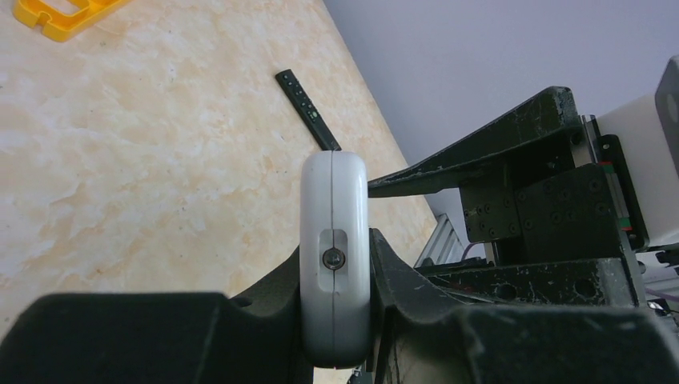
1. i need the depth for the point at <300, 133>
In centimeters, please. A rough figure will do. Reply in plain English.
The point at <300, 133> appears at a camera distance of 52 centimeters.
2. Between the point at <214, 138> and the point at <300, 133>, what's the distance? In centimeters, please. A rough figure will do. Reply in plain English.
Straight-line distance, the point at <214, 138> to the point at <300, 133>: 16 centimeters.
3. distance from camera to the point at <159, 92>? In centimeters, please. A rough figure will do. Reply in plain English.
The estimated depth of the point at <159, 92> from the camera is 35 centimeters.
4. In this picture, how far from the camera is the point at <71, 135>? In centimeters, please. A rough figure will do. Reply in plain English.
The distance between the lens and the point at <71, 135> is 27 centimeters.
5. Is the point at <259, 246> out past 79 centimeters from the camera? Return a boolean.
False
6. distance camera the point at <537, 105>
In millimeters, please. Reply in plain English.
Seen from the camera, the point at <537, 105> lies at a depth of 154 millimeters.
